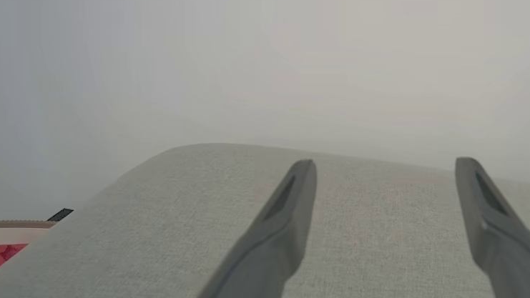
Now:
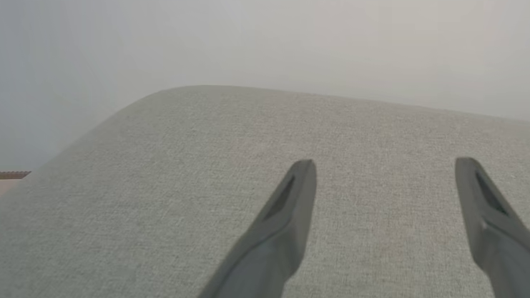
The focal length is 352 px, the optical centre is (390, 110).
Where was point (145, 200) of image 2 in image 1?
[156, 271]
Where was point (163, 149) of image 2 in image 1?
[174, 214]
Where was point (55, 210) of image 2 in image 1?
[68, 280]
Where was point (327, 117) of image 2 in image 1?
[335, 181]
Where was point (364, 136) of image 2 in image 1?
[370, 202]
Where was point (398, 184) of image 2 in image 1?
[403, 256]
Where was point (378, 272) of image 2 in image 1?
out of view
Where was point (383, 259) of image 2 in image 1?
out of view
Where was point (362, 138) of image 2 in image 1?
[368, 204]
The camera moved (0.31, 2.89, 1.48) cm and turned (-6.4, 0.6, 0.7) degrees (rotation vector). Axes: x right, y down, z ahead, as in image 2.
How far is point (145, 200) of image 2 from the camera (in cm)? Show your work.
Same point in image 1: (156, 271)
Lens distortion: too large to triangulate
Depth: about 27.0 cm
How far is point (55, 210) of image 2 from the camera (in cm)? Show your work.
Same point in image 1: (68, 280)
Lens distortion: too large to triangulate
Depth: about 25.5 cm
